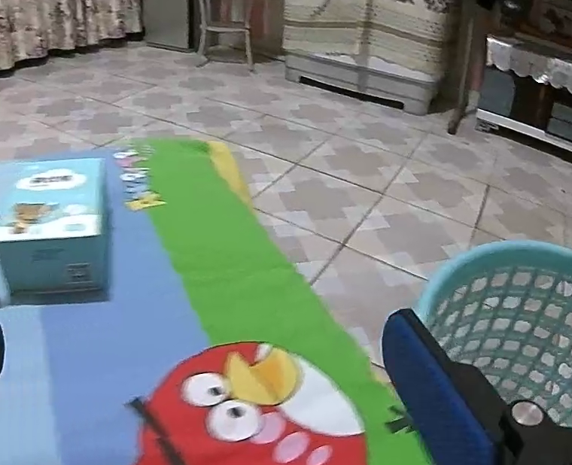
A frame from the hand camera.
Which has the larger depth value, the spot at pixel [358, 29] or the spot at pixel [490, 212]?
Given the spot at pixel [358, 29] and the spot at pixel [490, 212], the farther one from the lens is the spot at pixel [358, 29].

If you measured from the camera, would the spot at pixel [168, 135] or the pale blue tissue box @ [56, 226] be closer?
Comparing how far the spot at pixel [168, 135] and the pale blue tissue box @ [56, 226] are from the camera, the nearer is the pale blue tissue box @ [56, 226].

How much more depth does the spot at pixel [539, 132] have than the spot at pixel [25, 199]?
Relative to the spot at pixel [25, 199], the spot at pixel [539, 132] is further back by 146.9 centimetres.

